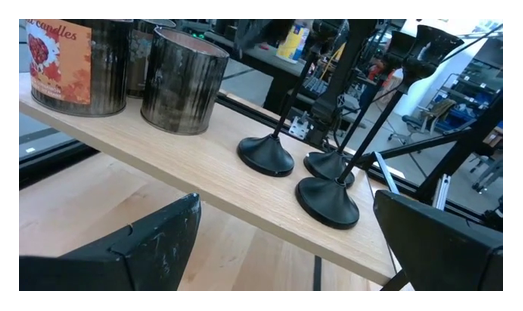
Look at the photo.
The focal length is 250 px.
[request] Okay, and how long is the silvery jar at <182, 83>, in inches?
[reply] Around 4 inches
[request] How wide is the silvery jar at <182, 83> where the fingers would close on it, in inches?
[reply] Around 3 inches
